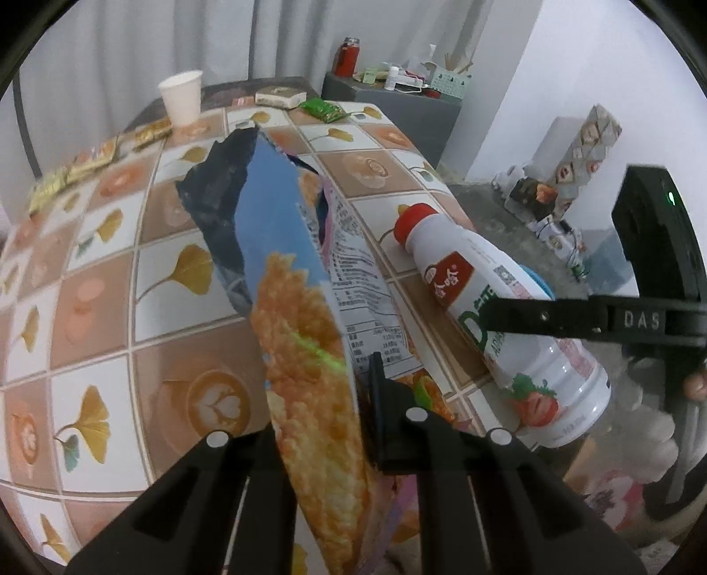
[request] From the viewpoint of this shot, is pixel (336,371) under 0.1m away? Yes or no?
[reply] Yes.
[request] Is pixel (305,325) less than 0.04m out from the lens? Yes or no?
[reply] No.
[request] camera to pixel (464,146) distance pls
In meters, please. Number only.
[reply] 1.152
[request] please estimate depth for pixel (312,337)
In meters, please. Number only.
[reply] 0.070
